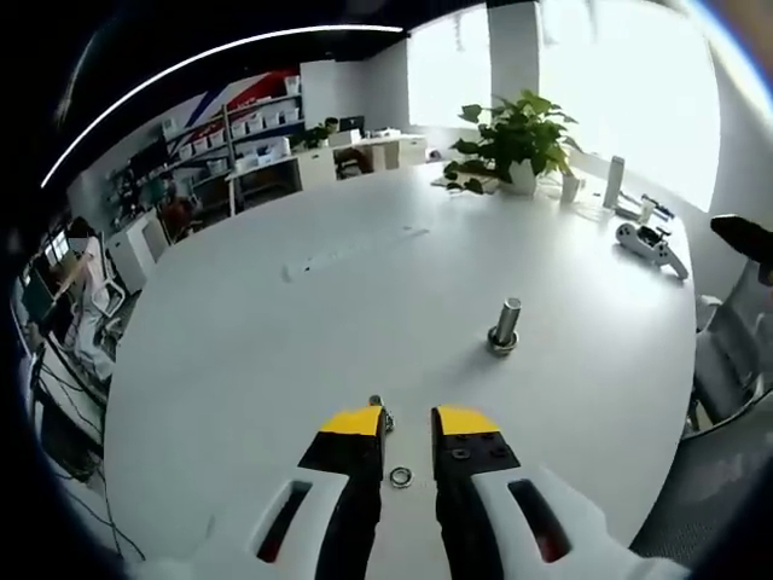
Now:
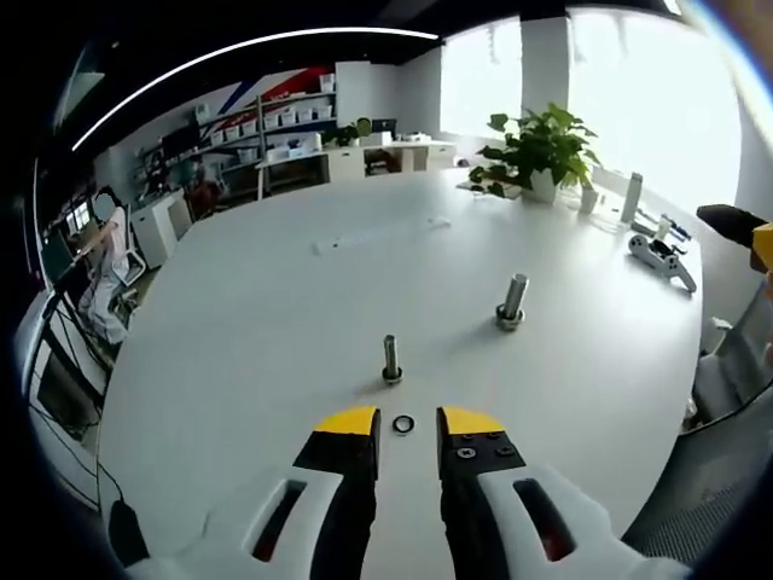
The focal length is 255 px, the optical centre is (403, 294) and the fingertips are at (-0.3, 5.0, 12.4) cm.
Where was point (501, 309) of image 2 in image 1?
[493, 334]
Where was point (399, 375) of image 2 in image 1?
[391, 423]
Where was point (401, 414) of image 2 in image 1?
[397, 466]
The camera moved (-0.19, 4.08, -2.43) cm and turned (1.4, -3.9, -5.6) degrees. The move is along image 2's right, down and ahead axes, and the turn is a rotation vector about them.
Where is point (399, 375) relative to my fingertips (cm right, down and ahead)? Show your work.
Same point in image 1: (391, 423)
Lens distortion: too large to triangulate
Depth ≈ 24.2 cm
Right of the camera ≈ -0.5 cm
Down from the camera ≈ 7.9 cm
Offset = (right, down, depth) − fingertips = (-0.5, 7.9, 24.2) − (-0.3, 5.0, 12.4) = (-0.2, 2.9, 11.8) cm
Between the fingers? no
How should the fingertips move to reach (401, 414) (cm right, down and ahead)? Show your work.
Same point in image 1: (397, 466)
Lens distortion: too large to triangulate
Depth ≈ 21.4 cm
Right of the camera ≈ -0.2 cm
Down from the camera ≈ 10.9 cm
Offset = (right, down, depth) − fingertips = (-0.2, 10.9, 21.4) − (-0.3, 5.0, 12.4) = (0.1, 5.9, 9.0) cm
Between the fingers? no
